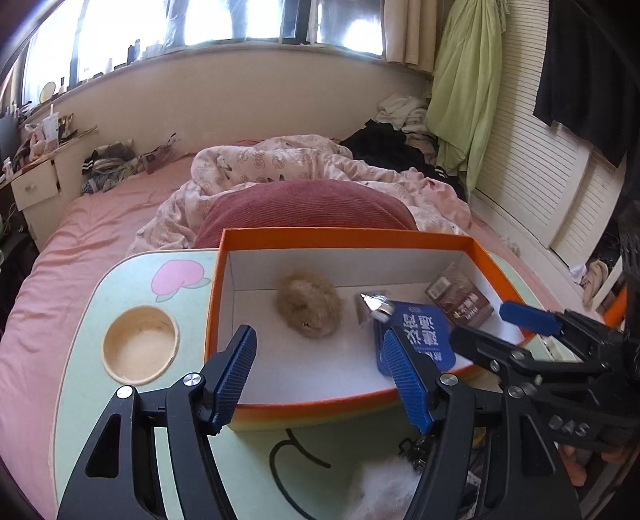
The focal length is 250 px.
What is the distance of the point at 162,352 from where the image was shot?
6.19 inches

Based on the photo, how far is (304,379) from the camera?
163 millimetres

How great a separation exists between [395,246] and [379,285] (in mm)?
44

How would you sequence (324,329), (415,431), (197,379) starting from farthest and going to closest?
(324,329) > (415,431) > (197,379)

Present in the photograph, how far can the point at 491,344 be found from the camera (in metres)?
0.089

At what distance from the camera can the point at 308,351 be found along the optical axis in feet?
0.593

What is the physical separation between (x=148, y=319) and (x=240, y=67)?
113.1 centimetres

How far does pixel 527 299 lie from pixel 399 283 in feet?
0.721

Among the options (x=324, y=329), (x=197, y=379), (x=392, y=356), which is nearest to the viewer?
(x=197, y=379)

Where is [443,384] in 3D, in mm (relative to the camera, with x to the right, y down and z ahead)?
(39, 37, 67)

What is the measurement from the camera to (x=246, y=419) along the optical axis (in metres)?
0.107

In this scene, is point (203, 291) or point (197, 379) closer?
point (197, 379)

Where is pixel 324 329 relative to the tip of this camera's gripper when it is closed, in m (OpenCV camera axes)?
(0.001, 0.012, 0.062)

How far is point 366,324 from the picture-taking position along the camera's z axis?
0.207m

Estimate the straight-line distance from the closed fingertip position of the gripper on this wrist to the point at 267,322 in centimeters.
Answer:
8.0

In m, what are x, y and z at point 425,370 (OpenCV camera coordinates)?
(0.036, 0.035, 0.076)

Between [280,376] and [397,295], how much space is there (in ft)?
0.432

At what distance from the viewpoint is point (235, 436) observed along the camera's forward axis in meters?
0.126

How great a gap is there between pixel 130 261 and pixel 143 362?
130 mm

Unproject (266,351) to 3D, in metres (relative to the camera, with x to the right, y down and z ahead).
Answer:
(-0.043, 0.061, 0.176)

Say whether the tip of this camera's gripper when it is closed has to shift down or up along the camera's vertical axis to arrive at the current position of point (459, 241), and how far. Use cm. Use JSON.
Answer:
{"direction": "up", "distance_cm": 6.4}

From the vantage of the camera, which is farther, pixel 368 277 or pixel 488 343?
pixel 368 277

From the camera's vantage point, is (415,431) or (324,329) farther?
(324,329)

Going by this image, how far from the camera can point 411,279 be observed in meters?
0.237

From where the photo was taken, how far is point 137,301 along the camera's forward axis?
18.1cm

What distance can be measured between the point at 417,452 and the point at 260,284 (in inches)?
7.36

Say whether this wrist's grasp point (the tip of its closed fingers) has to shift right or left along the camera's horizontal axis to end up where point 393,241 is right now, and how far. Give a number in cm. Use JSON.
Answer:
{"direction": "right", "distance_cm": 6.3}
